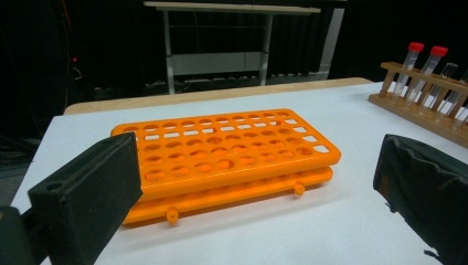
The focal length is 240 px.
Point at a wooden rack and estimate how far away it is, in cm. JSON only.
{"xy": [439, 126], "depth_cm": 41.4}
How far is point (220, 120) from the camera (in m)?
0.324
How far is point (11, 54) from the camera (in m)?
1.072
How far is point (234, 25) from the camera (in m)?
1.989
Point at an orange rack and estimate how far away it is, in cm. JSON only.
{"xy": [220, 159], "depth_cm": 24.5}
